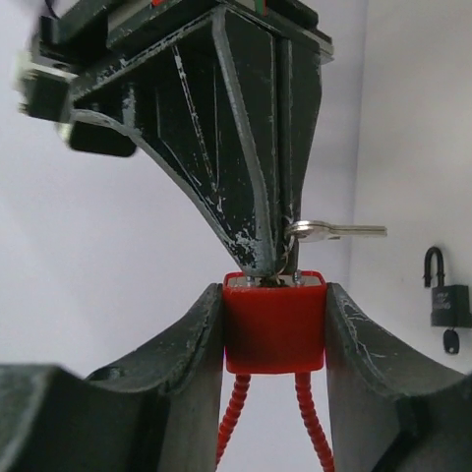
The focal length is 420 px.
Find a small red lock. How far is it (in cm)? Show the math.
Pixel: (274, 324)
Edges: (275, 288), (276, 373)
Size in the image = √((276 − 275)² + (373 − 288)²) = 85 px
Physical size ≈ 2.8 cm
Depth = focal length × physical size / size in the image = 420 × 2.8 / 85 = 13.8 cm
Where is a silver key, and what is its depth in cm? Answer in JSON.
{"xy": [312, 231], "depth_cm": 13.7}
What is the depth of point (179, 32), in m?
0.131
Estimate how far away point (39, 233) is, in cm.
64.7
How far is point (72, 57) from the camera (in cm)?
16.8
